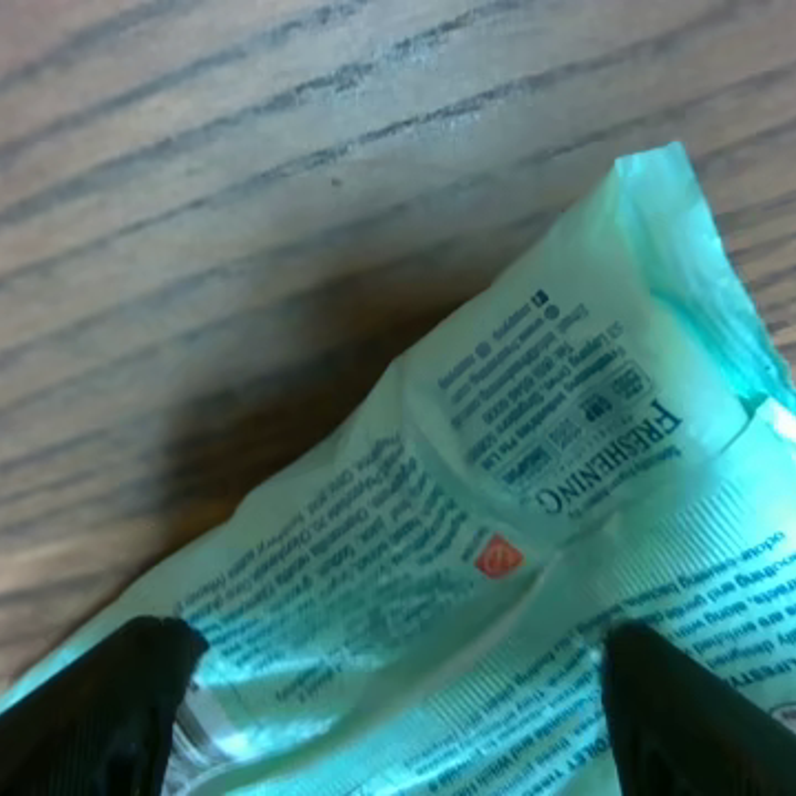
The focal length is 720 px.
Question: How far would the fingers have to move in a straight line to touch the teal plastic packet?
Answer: 35 mm.

